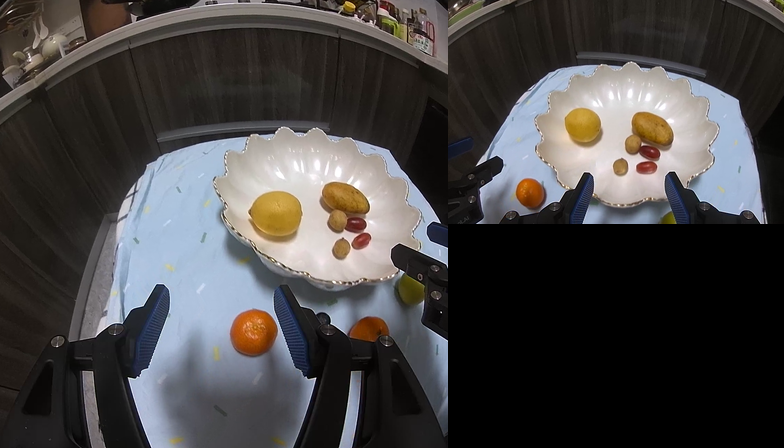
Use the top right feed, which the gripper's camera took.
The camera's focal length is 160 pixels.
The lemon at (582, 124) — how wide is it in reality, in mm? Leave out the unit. 58
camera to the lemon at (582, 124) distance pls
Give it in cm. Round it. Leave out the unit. 23
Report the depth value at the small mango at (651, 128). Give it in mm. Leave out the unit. 246
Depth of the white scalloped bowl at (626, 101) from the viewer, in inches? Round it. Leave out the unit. 13
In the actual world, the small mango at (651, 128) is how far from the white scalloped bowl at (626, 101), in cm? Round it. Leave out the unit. 11
